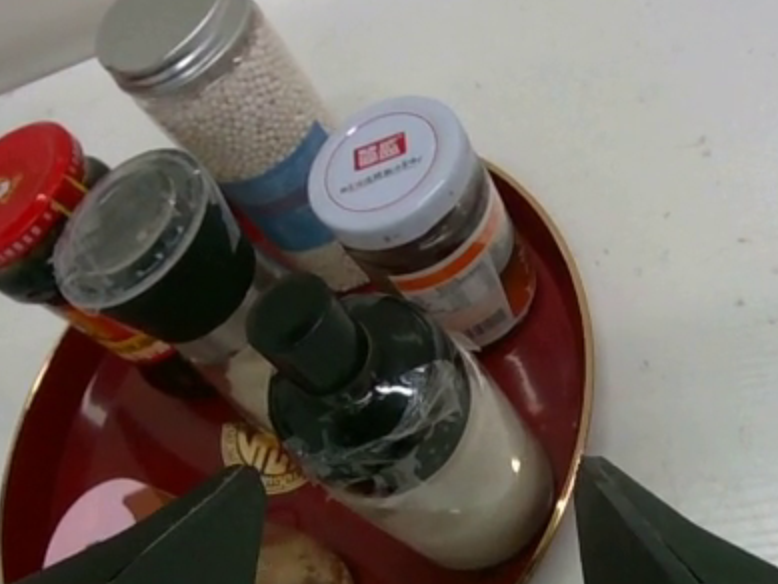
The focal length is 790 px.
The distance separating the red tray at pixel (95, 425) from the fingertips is 32.3 cm.
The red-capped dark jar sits 22.5 cm from the gripper's fingertips.
